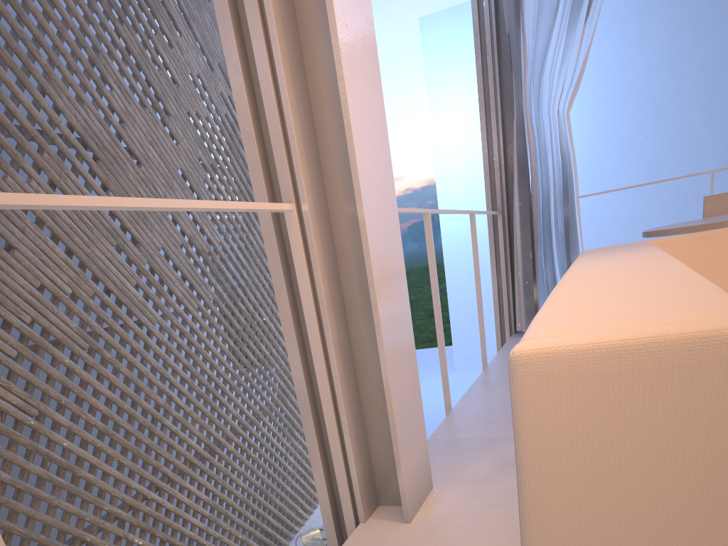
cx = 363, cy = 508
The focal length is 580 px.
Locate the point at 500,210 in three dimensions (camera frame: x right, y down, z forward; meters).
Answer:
(0.55, -1.20, 2.35)

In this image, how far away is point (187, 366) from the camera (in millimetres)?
3134

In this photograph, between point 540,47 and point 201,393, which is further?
point 201,393

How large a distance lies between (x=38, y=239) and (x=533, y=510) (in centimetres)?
252

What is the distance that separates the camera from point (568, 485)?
1.02ft

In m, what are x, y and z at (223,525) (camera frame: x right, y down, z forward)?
(-0.82, 0.10, 3.40)

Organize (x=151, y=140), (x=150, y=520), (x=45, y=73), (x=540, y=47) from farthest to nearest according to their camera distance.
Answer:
(x=150, y=520) > (x=151, y=140) > (x=45, y=73) > (x=540, y=47)

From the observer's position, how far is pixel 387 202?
851 mm

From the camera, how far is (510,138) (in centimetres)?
230

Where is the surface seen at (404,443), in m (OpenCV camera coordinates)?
(0.06, -0.10, 0.92)

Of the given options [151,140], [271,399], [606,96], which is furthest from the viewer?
[606,96]

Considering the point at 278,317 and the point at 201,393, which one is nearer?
the point at 201,393

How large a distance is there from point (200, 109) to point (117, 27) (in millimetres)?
676

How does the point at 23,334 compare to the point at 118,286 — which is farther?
the point at 118,286

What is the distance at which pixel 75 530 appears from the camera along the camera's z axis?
2.32m

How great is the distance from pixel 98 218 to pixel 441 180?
6678 mm

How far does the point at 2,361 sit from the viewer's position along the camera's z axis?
6.71 feet

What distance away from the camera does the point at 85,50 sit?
8.29ft

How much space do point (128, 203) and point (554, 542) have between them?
1.55 feet

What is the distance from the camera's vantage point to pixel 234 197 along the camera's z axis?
3718mm

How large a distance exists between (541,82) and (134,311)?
1.93 meters

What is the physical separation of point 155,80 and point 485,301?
20.2 ft

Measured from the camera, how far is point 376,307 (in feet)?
2.69
